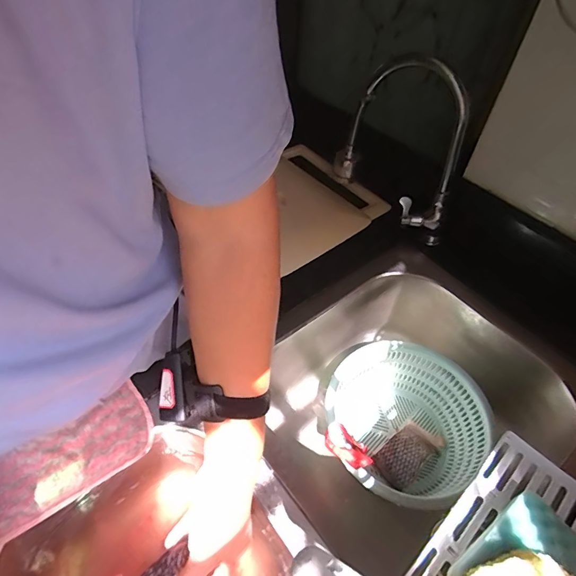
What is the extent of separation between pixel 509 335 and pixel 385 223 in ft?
1.023

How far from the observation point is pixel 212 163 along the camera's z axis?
256 mm

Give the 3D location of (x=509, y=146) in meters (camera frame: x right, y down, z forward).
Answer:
(0.401, -0.255, 0.725)

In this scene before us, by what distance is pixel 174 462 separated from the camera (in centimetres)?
54.4

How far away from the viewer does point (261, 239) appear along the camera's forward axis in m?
0.320

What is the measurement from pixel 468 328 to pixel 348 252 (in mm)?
307

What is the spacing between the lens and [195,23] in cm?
20.5

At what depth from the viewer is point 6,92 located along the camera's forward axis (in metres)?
0.179

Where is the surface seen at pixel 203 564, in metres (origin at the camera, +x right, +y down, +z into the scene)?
(-0.081, 0.265, 0.385)

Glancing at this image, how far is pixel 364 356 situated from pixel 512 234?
31.8cm

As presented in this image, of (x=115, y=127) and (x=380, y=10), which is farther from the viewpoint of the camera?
(x=380, y=10)

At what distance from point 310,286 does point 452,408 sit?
0.397 metres

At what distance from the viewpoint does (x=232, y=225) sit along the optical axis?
31.0cm

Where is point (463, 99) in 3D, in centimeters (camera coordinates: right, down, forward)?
(24.2, -26.0, 55.5)

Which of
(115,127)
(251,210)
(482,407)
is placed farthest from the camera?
(482,407)

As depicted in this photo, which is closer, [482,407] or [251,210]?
[251,210]

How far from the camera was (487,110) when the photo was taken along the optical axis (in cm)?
62.1

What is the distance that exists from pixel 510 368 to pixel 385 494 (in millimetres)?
283

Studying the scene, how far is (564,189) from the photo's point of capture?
24.24 inches

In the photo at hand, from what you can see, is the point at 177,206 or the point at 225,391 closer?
the point at 177,206

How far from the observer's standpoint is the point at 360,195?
2.697 ft

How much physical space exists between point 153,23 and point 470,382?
26.09 inches

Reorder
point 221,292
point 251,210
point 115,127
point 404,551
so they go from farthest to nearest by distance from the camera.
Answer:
point 404,551
point 221,292
point 251,210
point 115,127
